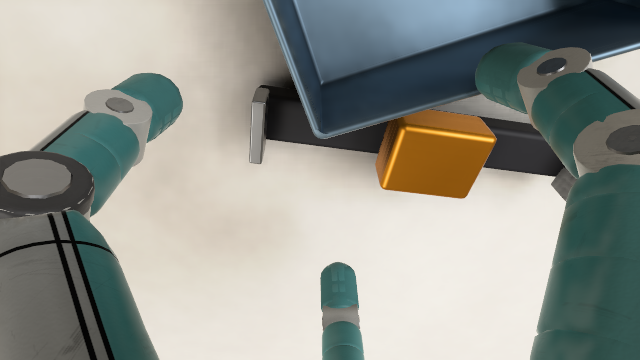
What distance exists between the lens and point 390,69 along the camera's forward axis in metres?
0.155

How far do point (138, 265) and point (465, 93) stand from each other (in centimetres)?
24.3

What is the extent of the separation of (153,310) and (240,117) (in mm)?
201

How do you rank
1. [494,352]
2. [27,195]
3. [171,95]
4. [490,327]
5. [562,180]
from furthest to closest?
[494,352] > [490,327] > [562,180] > [171,95] > [27,195]

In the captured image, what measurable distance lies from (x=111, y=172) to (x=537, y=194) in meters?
0.227

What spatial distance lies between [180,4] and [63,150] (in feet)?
0.333

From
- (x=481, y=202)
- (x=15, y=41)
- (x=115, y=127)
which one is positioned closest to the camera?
(x=115, y=127)

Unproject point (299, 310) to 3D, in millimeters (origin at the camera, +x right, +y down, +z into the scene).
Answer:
(-17, 109, 288)

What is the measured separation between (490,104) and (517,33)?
0.041 m

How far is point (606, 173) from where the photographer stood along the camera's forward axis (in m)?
0.060

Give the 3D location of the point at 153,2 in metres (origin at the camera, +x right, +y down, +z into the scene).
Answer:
(-0.071, -0.076, 0.147)

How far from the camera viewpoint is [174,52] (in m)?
0.159

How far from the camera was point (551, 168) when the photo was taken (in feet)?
0.601

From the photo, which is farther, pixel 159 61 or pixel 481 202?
pixel 481 202

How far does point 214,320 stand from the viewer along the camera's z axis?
296 mm

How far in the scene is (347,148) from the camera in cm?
17.5

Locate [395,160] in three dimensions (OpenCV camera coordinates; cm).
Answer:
(3.3, -0.9, 15.3)

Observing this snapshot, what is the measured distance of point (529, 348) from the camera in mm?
331

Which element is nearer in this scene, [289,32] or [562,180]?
[289,32]

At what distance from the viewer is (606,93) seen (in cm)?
7.3

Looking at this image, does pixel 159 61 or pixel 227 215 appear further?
pixel 227 215

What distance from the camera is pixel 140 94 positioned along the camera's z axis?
0.099m
